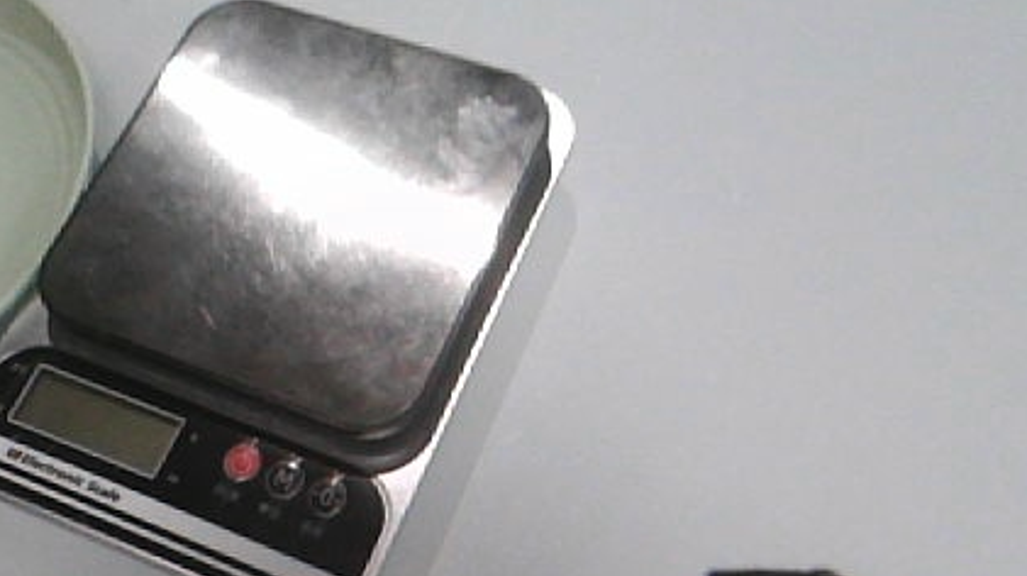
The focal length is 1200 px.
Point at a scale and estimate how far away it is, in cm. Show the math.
Location: (276, 272)
Edge pixels: (141, 554), (373, 35)
Apparent span = sqrt((373 - 141)^2 + (554 - 35)^2) = 568 px
Real span: about 19.6 cm
Depth = focal length * real span / apparent span = 1200 * 19.6 / 568 = 41.4 cm
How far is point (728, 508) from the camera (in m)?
0.374
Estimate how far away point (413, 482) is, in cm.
36.1
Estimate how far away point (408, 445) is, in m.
0.365
